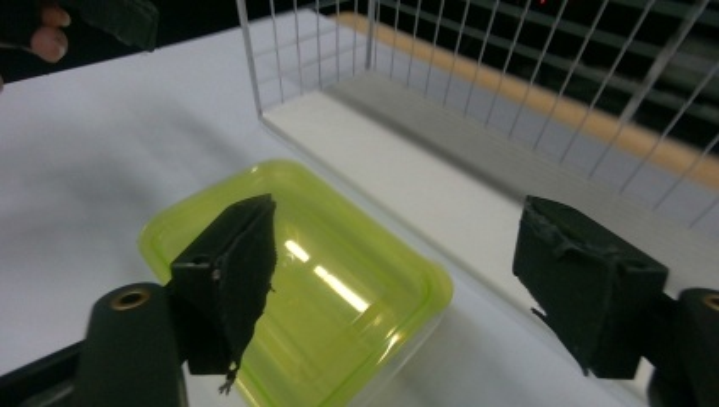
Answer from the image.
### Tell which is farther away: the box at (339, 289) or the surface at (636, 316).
The box at (339, 289).

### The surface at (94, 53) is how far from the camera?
492 millimeters.

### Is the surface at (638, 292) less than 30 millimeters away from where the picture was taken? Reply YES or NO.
NO.

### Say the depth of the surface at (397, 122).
360 millimeters.

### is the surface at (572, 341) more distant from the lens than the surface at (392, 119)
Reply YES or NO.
NO.

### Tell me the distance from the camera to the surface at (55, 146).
333 millimeters.

